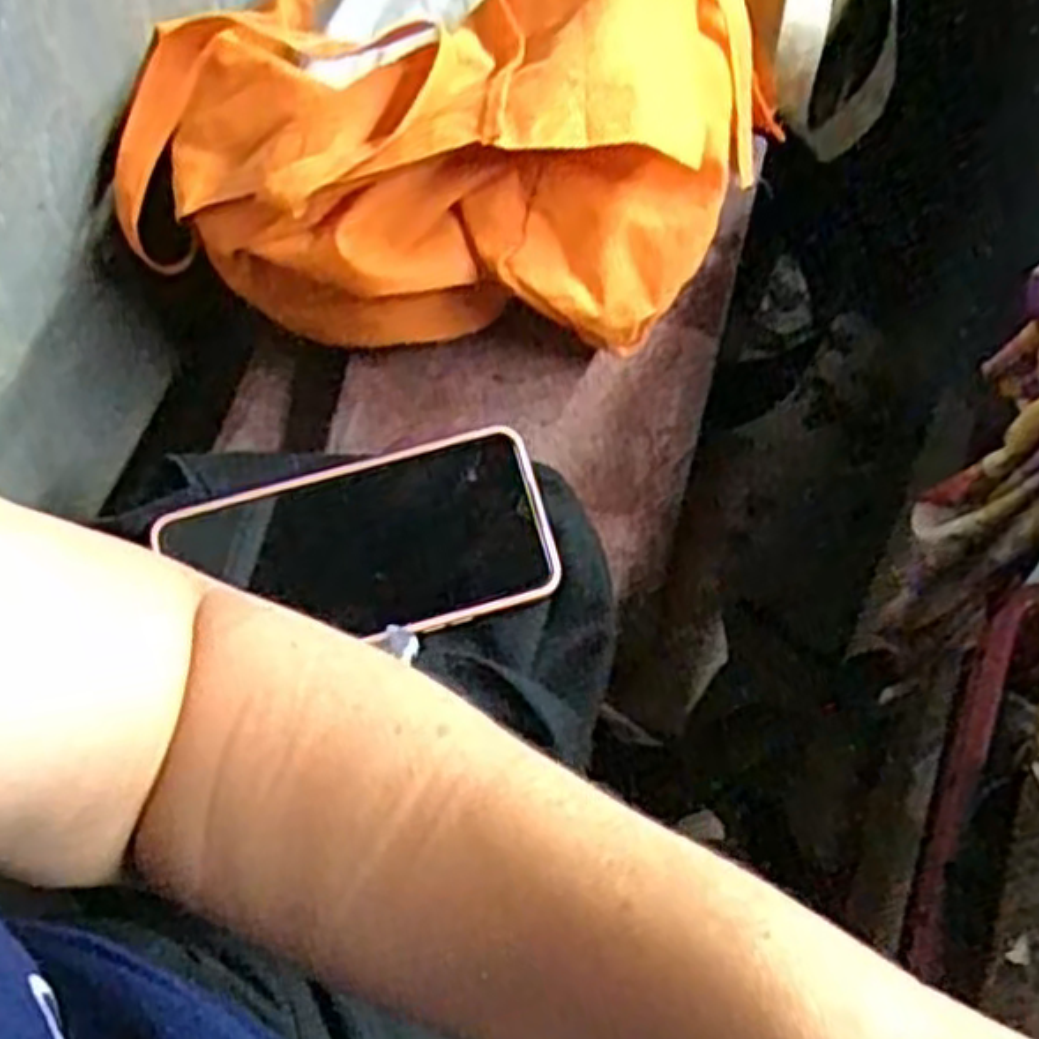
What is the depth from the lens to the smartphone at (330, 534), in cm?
50.3
